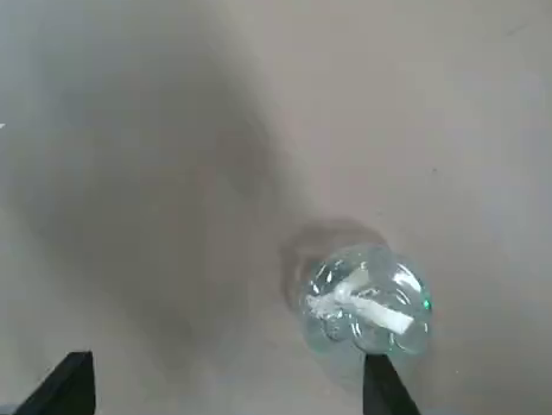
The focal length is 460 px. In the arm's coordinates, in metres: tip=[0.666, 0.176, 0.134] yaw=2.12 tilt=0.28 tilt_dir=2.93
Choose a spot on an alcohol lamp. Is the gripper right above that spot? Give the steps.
Alcohol lamp: pixel (363, 302)
Spot straight below the gripper: (205, 308)
Error right in the image ≈ 0.101 m
Error up in the image ≈ 0.002 m
Image right, in the arm's axes = (cos(yaw), sin(yaw)) = (cos(2.12), sin(2.12)) = (-0.522, 0.853)
Image up, in the arm's axes = (-sin(yaw), cos(yaw)) = (-0.853, -0.522)
Move = error right · image right + error up · image up = 0.101 · (-0.522, 0.853) + 0.002 · (-0.853, -0.522) = (-0.054, 0.085) m
Target = tip + move = (0.666, 0.176) + (-0.054, 0.085) = (0.612, 0.261) m
Distance to move = √((-0.054)² + 0.085²) = 0.101 m
Lined up (within 0.02 m)? 0.101 ≥ 0.02, so no
